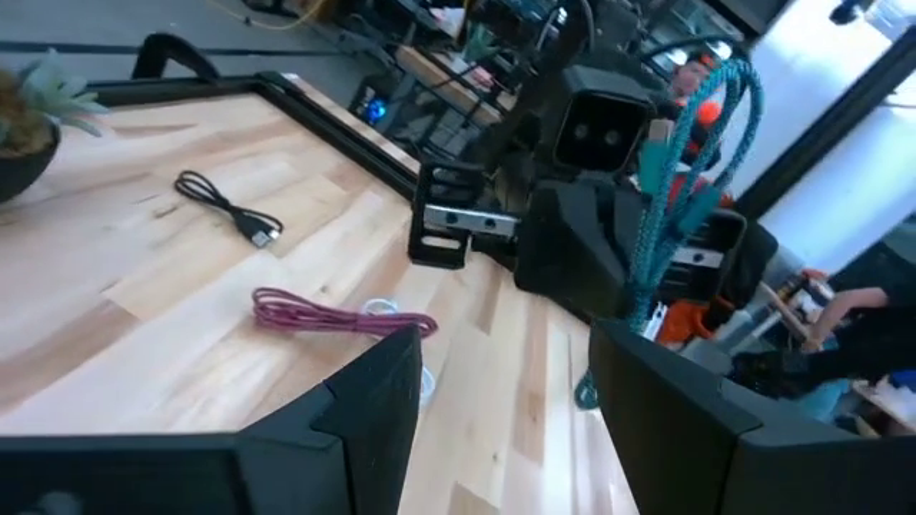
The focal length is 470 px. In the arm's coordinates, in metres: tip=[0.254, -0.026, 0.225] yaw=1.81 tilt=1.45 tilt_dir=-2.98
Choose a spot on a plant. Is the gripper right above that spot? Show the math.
Plant: pixel (46, 95)
Where the gripper would land: below the picture
Error right in the picture ≈ -0.251 m
Error up in the picture ≈ 0.234 m
Picture right, in the arm's axes = (cos(yaw), sin(yaw)) = (cos(1.81), sin(1.81)) = (-0.237, 0.972)
Picture up, in the arm's axes = (-sin(yaw), cos(yaw)) = (-0.972, -0.237)
Move = error right × picture right + error up × picture up = -0.251 × (-0.237, 0.972) + 0.234 × (-0.972, -0.237) = (-0.168, -0.299) m
Goal = tip + move = (0.254, -0.026) + (-0.168, -0.299) = (0.086, -0.325) m
Length of the move = √((-0.168)² + (-0.299)²) = 0.343 m
Lined up (within 0.02 m)? 0.343 ≥ 0.02, so no
